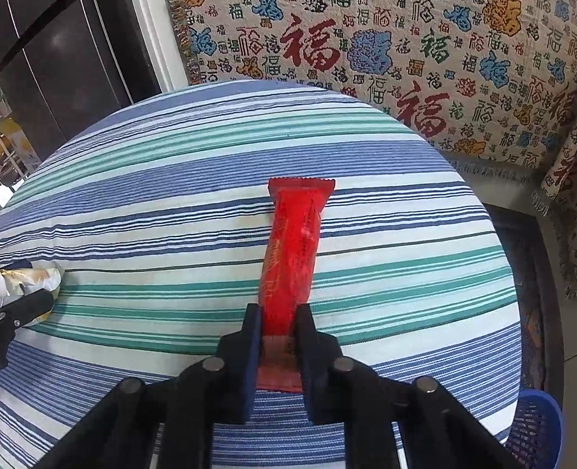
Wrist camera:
The picture puts the round table at (149, 180) at a depth of 26.9 centimetres.
The z-distance from the camera to the spot at (110, 57) is 52.4 centimetres.
The distance from the camera to the spot at (452, 228) exceeds that to the long red wrapper at (295, 243) by 7.0 centimetres.
